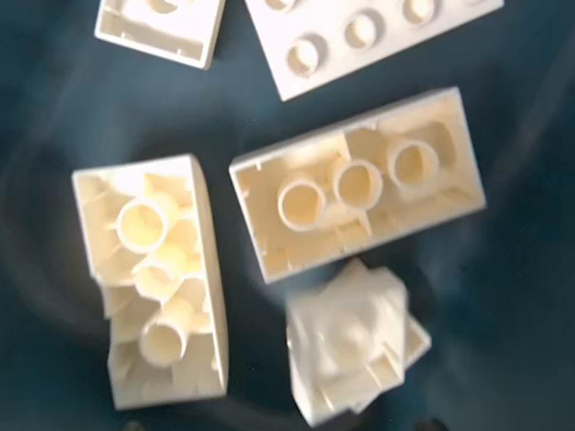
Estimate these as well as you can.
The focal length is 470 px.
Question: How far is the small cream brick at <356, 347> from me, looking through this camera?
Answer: The camera is 13.4 cm from the small cream brick at <356, 347>.

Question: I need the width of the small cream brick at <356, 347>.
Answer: Just about 3.8 cm.

